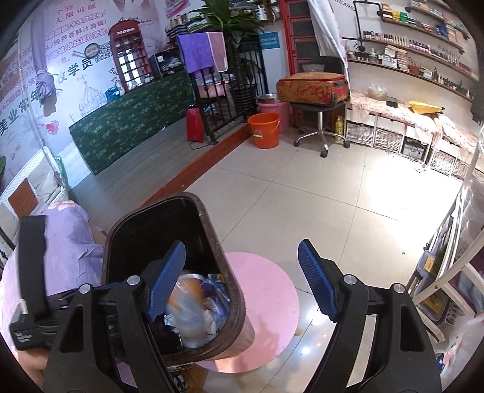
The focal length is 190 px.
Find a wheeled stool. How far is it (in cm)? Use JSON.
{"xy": [320, 127], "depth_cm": 143.6}
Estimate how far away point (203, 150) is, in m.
1.534
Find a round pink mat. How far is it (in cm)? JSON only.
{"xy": [266, 302], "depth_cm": 41.1}
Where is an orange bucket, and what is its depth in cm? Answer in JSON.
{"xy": [264, 130], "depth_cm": 149.0}
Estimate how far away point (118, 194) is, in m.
1.322
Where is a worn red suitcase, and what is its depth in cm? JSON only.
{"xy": [313, 88], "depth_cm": 106.7}
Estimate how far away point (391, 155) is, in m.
1.231
